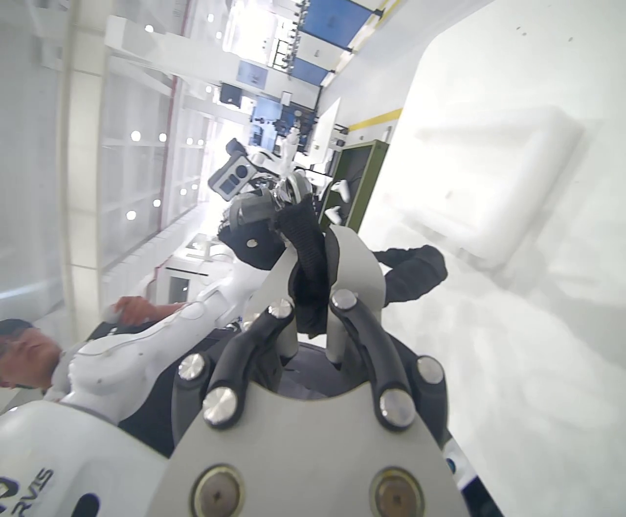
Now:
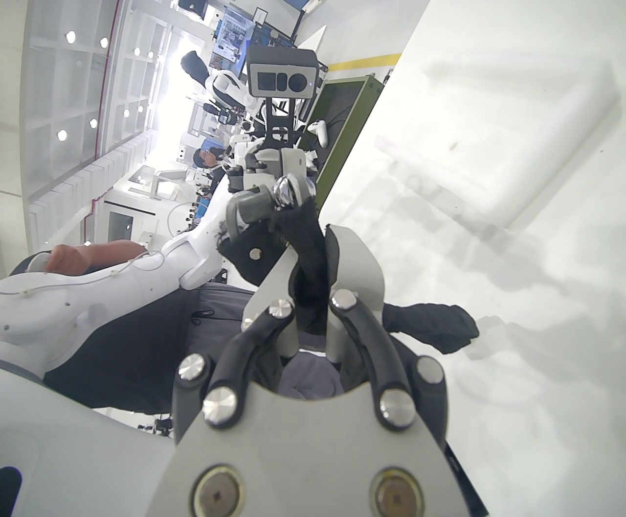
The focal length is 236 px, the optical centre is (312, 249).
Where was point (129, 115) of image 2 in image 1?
[186, 193]
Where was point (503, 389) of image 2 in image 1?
[529, 422]
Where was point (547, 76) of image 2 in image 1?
[510, 129]
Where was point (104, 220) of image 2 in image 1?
[165, 284]
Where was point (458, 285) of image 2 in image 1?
[473, 321]
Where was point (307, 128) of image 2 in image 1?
[331, 188]
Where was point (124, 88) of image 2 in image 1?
[181, 172]
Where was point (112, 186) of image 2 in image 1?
[172, 253]
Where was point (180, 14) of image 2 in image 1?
[221, 107]
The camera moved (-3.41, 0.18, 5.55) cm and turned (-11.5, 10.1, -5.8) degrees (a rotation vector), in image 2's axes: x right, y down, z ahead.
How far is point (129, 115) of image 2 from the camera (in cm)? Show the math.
In image 1: (186, 193)
Lens distortion: too large to triangulate
Depth by eye ~ 495.4 cm
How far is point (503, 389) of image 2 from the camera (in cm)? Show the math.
In image 1: (529, 422)
Lens distortion: too large to triangulate
Depth by eye ~ 21.8 cm
